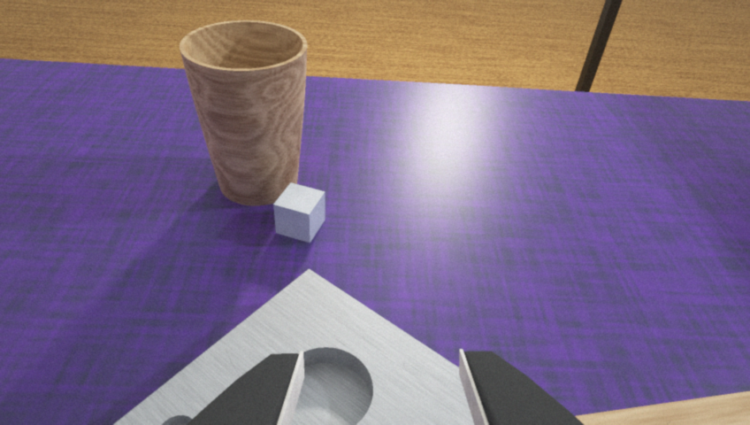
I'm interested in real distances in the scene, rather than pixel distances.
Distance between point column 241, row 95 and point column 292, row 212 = 7.9 cm
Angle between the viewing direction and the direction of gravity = 50°
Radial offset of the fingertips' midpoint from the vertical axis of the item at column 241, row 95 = 24.8 cm
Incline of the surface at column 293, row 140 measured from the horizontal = 84°
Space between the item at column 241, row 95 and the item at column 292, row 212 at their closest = 1.2 cm
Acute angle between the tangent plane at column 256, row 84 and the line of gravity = 3°
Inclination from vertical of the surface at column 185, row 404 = 90°
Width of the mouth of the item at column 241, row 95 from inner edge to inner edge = 7.2 cm
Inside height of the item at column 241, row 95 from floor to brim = 10.5 cm
